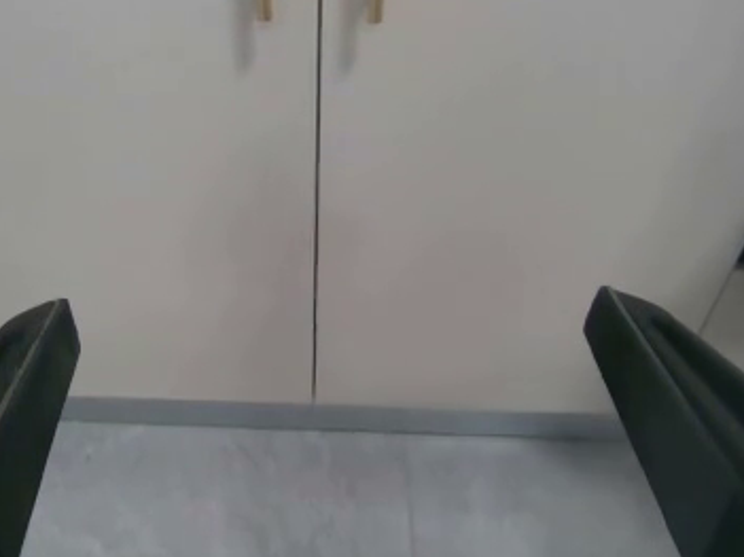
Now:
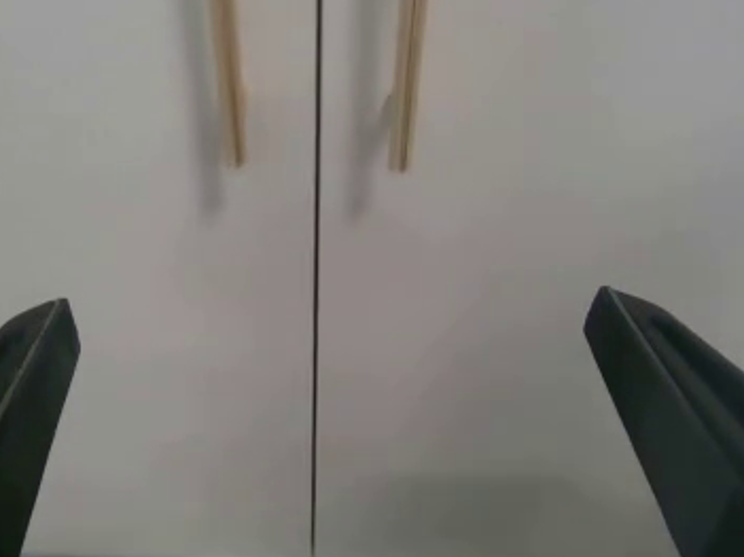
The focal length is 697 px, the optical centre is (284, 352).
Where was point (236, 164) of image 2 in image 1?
[264, 18]
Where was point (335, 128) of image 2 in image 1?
[330, 1]
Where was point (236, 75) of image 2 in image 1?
out of view
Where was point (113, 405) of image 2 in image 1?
[168, 230]
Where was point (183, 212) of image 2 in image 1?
[228, 65]
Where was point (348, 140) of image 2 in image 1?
[339, 10]
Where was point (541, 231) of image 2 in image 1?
[469, 79]
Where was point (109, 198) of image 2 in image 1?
[179, 53]
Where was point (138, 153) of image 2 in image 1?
[201, 19]
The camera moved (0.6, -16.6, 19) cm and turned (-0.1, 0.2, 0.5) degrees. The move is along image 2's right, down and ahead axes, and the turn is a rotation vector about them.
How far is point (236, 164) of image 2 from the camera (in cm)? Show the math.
In image 1: (264, 18)
Lens distortion: small
Without the rotation = (264, 18) rotated by (0.1, -0.2, -0.5) degrees = (259, 17)
Shift in y = 17 - 164 = -147 px
Pixels from centre = 17 - 352 = -335 px
Depth = (focal length * move down - pixels from centre * move ahead) / shift = (697 * (-16.6) - (-335) * 19) / (-147) = (-11570.2 - (-6365)) / (-147) = -5205.2 / (-147) = 35.4 cm
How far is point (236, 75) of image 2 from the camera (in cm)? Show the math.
In image 1: out of view, so can't triangulate
Estimated depth: about 31.6 cm
